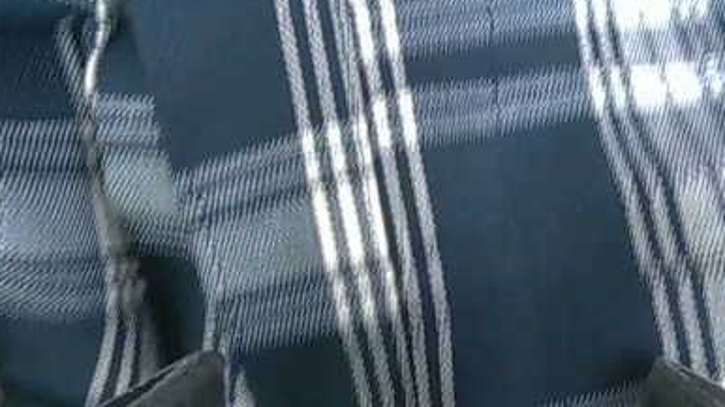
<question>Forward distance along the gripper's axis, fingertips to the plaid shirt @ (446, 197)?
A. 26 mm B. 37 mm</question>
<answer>A</answer>
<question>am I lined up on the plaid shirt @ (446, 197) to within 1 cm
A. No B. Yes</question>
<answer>A</answer>
